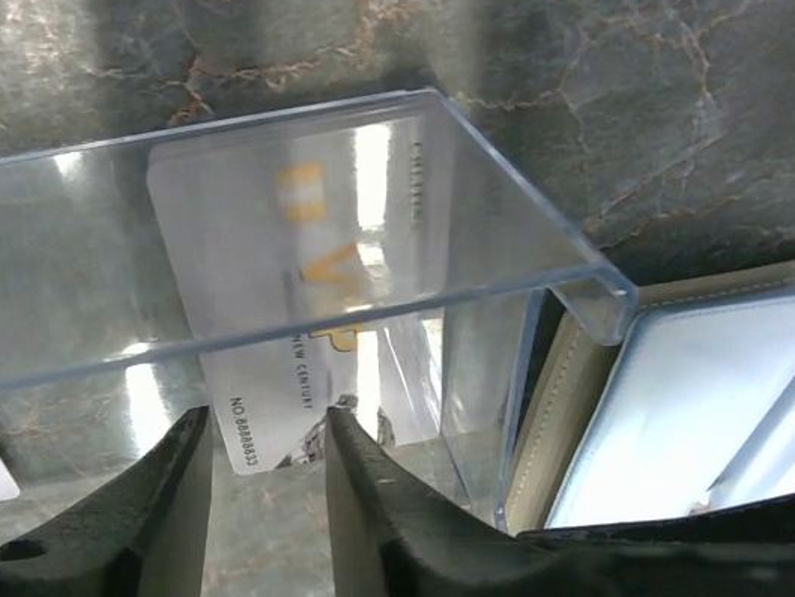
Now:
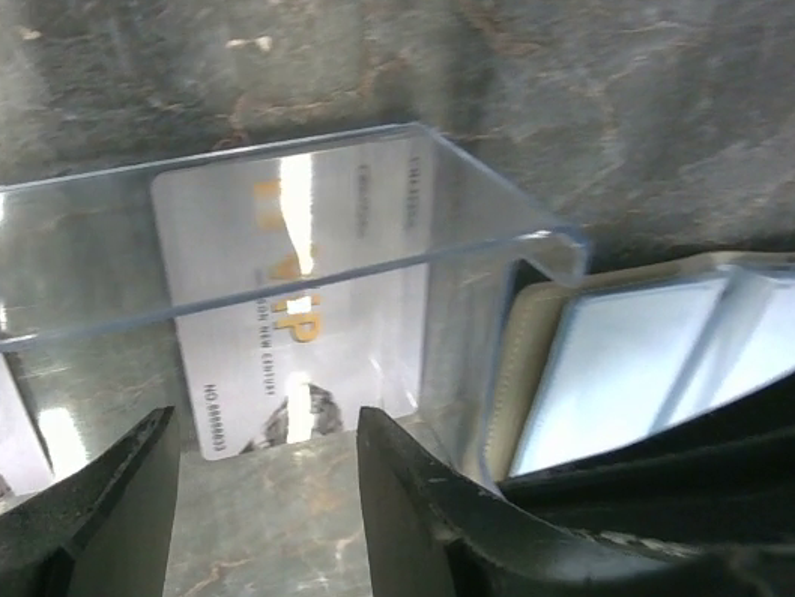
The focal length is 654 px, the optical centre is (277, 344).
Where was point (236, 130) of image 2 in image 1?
[195, 100]
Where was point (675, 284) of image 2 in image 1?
[783, 295]
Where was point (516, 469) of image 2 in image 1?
[560, 503]
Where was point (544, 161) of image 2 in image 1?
[611, 135]
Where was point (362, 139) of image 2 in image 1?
[362, 109]
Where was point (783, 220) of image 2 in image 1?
out of view
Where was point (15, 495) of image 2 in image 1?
out of view
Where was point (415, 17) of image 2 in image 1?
out of view
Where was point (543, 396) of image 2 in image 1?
[593, 424]
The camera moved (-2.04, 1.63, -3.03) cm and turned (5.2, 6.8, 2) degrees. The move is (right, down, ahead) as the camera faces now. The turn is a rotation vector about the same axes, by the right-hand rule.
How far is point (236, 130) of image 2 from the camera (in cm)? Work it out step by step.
Match in image 1: (195, 100)
Lens distortion: small
Without the rotation = (195, 100) rotated by (-5.2, -6.8, -2) degrees = (111, 165)
Parallax in x = 111 - 236 = -125 px
Pixels from centre = 111 - 277 = -166 px
Depth = (focal length * move right - pixels from centre * move ahead) / parallax = (654 * (-2.04) - (-166) * (-3.03)) / (-125) = (-1334.16 - 502.98) / (-125) = -1837.14 / (-125) = 14.7 cm
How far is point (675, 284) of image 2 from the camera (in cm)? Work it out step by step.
Match in image 1: (783, 295)
Lens distortion: small
Without the rotation = (783, 295) rotated by (-5.2, -6.8, -2) degrees = (667, 341)
Parallax in y = 341 - 284 = 57 px
Pixels from centre = 341 - 344 = -3 px
Depth = (focal length * move down - pixels from centre * move ahead) / parallax = (654 * 1.63 - (-3) * (-3.03)) / 57 = (1066.02 - 9.09) / 57 = 1056.93 / 57 = 18.5 cm
